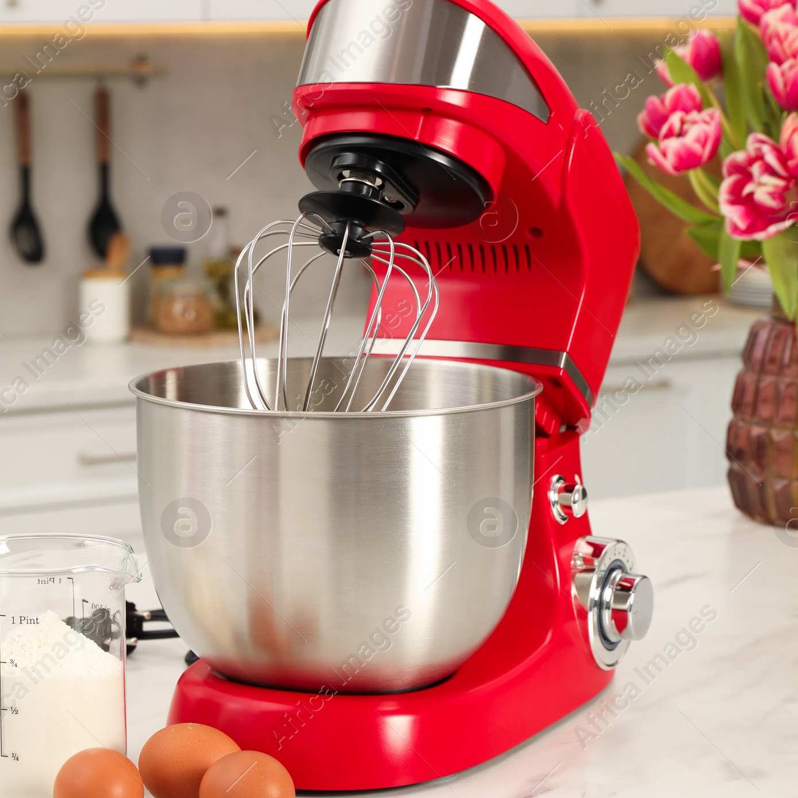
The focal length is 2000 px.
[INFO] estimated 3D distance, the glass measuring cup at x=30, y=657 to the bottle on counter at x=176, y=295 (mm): 1811
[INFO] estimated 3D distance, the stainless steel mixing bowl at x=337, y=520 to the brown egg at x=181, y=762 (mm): 148
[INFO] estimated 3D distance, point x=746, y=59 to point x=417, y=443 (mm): 604
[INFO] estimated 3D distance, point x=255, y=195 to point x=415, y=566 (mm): 2091
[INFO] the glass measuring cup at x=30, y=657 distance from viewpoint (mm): 1028
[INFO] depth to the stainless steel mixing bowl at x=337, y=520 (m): 1.018
